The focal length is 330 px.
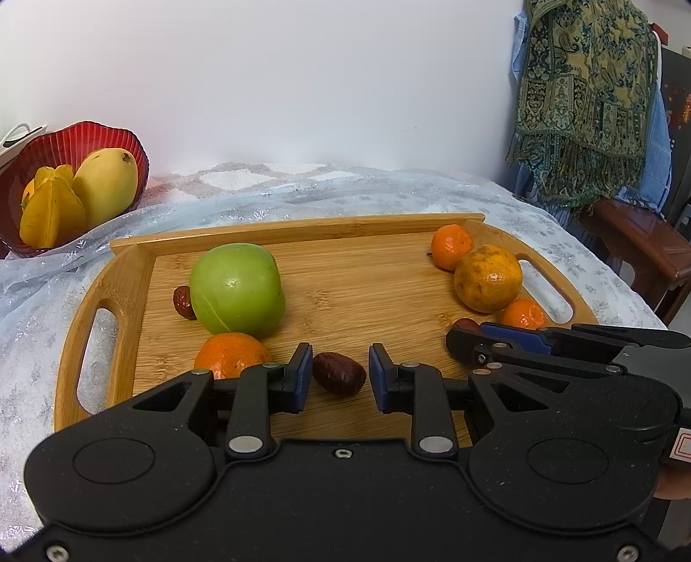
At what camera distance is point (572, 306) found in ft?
0.725

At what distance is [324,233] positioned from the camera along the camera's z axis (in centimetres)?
28.9

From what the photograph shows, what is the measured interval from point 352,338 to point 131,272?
172mm

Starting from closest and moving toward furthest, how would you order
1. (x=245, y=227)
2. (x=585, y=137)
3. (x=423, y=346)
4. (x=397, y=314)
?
1. (x=423, y=346)
2. (x=397, y=314)
3. (x=245, y=227)
4. (x=585, y=137)

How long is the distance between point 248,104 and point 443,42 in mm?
377

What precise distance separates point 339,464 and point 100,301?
0.638 ft

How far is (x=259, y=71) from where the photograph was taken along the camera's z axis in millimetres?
431

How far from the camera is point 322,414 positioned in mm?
165

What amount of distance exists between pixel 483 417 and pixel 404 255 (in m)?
0.219

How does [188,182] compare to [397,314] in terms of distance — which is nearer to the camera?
[397,314]

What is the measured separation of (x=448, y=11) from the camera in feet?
1.388

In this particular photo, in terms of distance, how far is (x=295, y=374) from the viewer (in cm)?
10.9

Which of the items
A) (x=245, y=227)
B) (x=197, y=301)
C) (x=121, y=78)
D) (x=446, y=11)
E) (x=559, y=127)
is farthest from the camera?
(x=559, y=127)

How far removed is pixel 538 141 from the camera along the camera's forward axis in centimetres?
51.8

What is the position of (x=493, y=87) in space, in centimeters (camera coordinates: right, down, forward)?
(31.6, -40.6, 54.7)

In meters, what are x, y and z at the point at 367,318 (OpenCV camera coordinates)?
(0.015, 0.026, 0.223)

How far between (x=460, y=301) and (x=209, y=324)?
0.604 feet

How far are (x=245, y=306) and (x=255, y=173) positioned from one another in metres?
0.370

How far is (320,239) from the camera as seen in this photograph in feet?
0.953

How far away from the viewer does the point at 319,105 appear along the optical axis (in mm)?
498

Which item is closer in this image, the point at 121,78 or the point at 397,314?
the point at 397,314

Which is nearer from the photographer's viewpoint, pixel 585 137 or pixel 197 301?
pixel 197 301

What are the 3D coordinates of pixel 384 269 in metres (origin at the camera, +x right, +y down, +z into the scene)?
(0.032, -0.009, 0.268)
